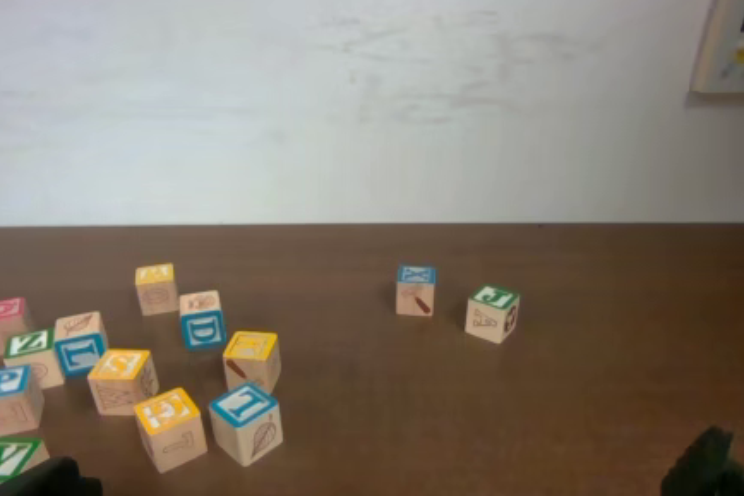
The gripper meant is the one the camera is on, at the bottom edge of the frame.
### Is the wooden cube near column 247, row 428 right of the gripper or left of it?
left

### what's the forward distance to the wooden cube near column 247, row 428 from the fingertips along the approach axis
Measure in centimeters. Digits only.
18.0

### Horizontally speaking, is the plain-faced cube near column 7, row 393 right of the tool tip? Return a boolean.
False

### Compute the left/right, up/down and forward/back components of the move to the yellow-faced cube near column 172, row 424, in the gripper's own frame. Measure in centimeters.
left by 10.4, down by 12.8 and forward by 17.9

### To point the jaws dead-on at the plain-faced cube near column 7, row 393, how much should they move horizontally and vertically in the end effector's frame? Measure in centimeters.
left by 21.3 and down by 12.7

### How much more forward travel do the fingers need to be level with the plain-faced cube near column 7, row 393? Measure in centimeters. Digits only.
20.6

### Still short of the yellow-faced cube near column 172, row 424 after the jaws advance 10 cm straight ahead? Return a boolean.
True

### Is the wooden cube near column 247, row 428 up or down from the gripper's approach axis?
down

